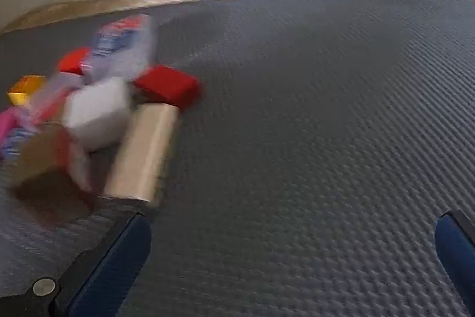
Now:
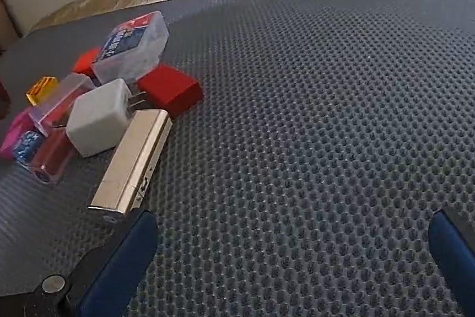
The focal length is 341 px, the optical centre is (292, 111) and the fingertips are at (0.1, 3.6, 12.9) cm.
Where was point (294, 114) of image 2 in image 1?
[290, 115]
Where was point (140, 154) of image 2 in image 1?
[151, 147]
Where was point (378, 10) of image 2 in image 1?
[356, 19]
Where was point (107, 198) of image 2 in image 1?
[123, 188]
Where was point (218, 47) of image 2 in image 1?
[209, 50]
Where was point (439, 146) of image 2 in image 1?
[429, 145]
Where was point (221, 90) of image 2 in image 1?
[218, 90]
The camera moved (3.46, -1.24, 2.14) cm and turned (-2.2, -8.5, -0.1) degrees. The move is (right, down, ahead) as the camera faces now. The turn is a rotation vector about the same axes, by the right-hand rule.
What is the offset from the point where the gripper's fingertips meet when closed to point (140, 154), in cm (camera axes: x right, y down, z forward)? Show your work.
In image 1: (151, 147)
Lens distortion: large, but it has little effect on this depth
Corrected for the turn = (151, 147) rotated by (2.2, 8.5, 0.1) degrees = (208, 132)
Shift in x = 208 - 140 = 68 px
Pixels from centre = 208 - 292 = -84 px
Depth = (focal length * move right - pixels from centre * move ahead) / shift = (341 * 3.46 - (-84) * 2.14) / 68 = (1179.86 - (-179.76)) / 68 = 1359.62 / 68 = 20.0 cm
Right of the camera: about -9.6 cm
Down from the camera: about 2.8 cm
From the fingertips = (right, down, depth) - fingertips = (-9.6, 2.8, 20.0) - (0.1, 3.6, 12.9) = (-9.7, -0.8, 7.1) cm
Would the fingertips close on that exact spot? no
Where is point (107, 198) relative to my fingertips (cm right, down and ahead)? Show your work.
In image 1: (123, 188)
Lens distortion: too large to triangulate
Depth by eye: about 17.9 cm
Right of the camera: about -11.2 cm
Down from the camera: about 5.3 cm
From the fingertips = (right, down, depth) - fingertips = (-11.2, 5.3, 17.9) - (0.1, 3.6, 12.9) = (-11.3, 1.7, 5.0) cm
Would the fingertips close on that exact spot? no
